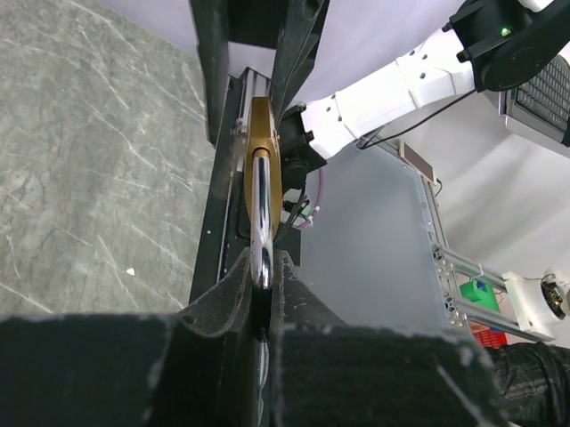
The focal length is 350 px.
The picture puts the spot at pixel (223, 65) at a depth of 19.4 centimeters.
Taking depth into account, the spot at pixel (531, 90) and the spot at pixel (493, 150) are 48.6 centimeters apart.
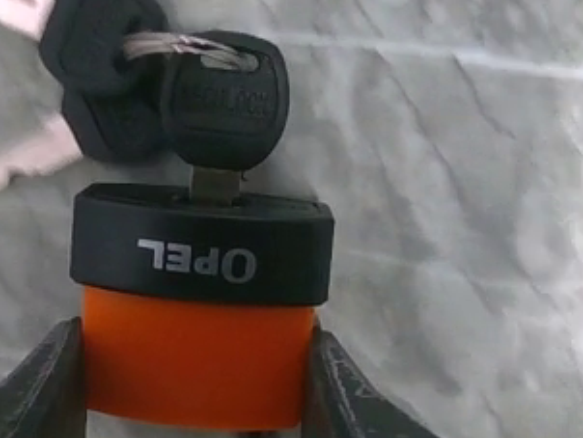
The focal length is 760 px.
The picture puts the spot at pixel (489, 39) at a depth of 14.4 centimeters.
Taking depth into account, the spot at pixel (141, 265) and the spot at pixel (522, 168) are 7.4 centimeters apart.
